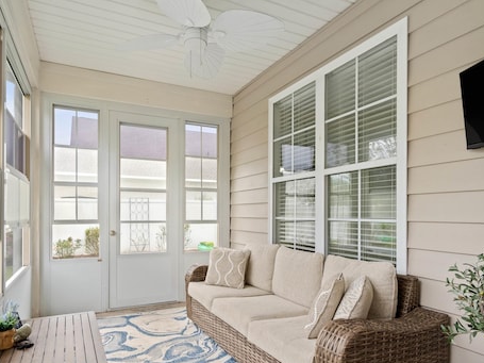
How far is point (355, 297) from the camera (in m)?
2.084
